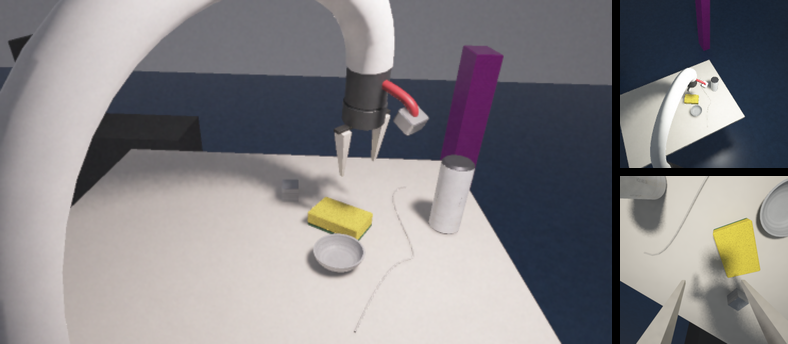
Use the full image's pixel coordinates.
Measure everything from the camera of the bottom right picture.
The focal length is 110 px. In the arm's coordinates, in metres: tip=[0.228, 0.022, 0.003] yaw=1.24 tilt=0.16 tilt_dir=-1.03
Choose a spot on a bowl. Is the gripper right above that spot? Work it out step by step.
Bowl: pixel (776, 210)
Going straight down, the gripper lands at: (714, 250)
Offset right in the image ≈ 0.098 m
Offset up in the image ≈ 0.077 m
Image right, in the arm's axes = (cos(yaw), sin(yaw)) = (cos(1.24), sin(1.24)) = (0.325, 0.946)
Image up, in the arm's axes = (-sin(yaw), cos(yaw)) = (-0.946, 0.325)
Move = offset right · image right + offset up · image up = 0.098 · (0.325, 0.946) + 0.077 · (-0.946, 0.325) = (-0.041, 0.118) m
Target = tip + move = (0.228, 0.022) + (-0.041, 0.118) = (0.187, 0.140) m
Length of the move = √((-0.041)² + 0.118²) = 0.125 m
Lined up (within 0.02 m)? 0.125 ≥ 0.02, so no
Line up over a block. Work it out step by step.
Block: pixel (737, 299)
Going straight down, the gripper lands at: (714, 250)
Offset right in the image ≈ 0.057 m
Offset up in the image ≈ -0.106 m
Image right, in the arm's axes = (cos(yaw), sin(yaw)) = (cos(1.24), sin(1.24)) = (0.325, 0.946)
Image up, in the arm's axes = (-sin(yaw), cos(yaw)) = (-0.946, 0.325)
Move = offset right · image right + offset up · image up = 0.057 · (0.325, 0.946) + (-0.106) · (-0.946, 0.325) = (0.119, 0.019) m
Target = tip + move = (0.228, 0.022) + (0.119, 0.019) = (0.347, 0.041) m
Length of the move = √(0.119² + 0.019²) = 0.121 m
Lined up already (within 0.02 m)? 0.121 ≥ 0.02, so no
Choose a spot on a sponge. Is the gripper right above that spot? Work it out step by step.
Sponge: pixel (737, 248)
Going straight down, the gripper lands at: (714, 250)
Offset right in the image ≈ 0.040 m
Offset up in the image ≈ 0.018 m
Image right, in the arm's axes = (cos(yaw), sin(yaw)) = (cos(1.24), sin(1.24)) = (0.325, 0.946)
Image up, in the arm's axes = (-sin(yaw), cos(yaw)) = (-0.946, 0.325)
Move = offset right · image right + offset up · image up = 0.040 · (0.325, 0.946) + 0.018 · (-0.946, 0.325) = (-0.004, 0.044) m
Target = tip + move = (0.228, 0.022) + (-0.004, 0.044) = (0.224, 0.066) m
Length of the move = √((-0.004)² + 0.044²) = 0.044 m
Lined up (within 0.02 m)? 0.044 ≥ 0.02, so no
